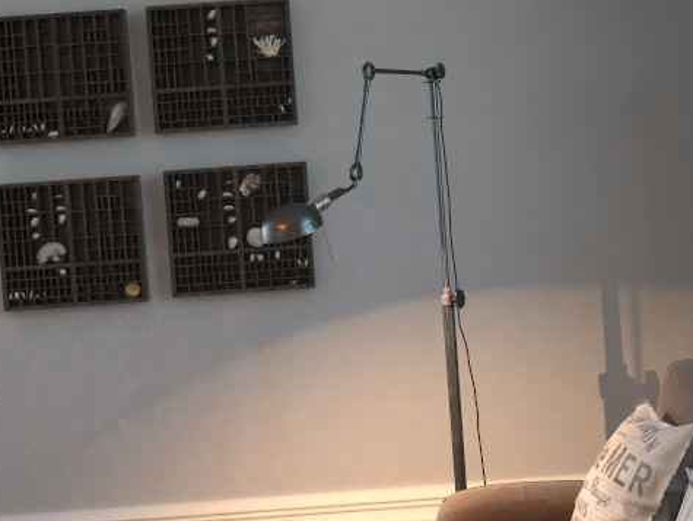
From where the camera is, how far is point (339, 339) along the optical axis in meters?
4.29

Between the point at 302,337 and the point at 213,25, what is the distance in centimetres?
107

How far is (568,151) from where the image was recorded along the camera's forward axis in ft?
14.1

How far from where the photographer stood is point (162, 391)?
4.28m

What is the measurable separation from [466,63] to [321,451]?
137 cm

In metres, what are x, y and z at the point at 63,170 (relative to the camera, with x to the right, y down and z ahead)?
(-0.94, -0.30, 4.28)

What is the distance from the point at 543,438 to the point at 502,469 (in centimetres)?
17

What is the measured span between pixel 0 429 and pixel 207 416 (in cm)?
68

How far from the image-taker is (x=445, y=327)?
11.5 ft

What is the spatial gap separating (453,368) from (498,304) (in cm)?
84

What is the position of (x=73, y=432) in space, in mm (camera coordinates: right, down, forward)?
(-900, 568, 4280)

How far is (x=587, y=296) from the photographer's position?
4.29 metres

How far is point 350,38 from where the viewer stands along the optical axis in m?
4.28

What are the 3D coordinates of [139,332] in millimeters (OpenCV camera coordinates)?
(-684, 236, 4279)

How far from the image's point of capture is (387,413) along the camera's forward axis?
4284 millimetres

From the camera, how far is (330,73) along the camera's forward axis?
168 inches

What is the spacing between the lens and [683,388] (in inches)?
115

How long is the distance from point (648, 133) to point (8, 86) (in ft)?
6.96
